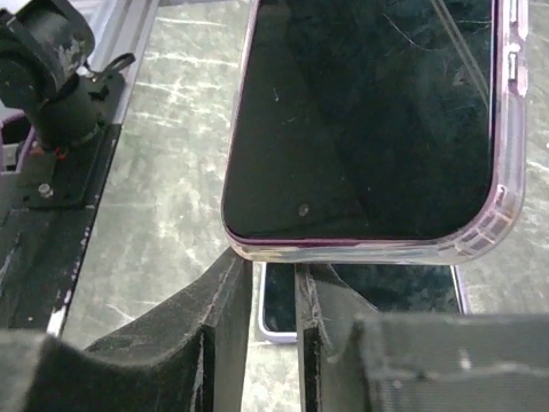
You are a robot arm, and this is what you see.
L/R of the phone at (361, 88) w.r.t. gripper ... right
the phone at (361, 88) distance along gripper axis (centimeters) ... 1
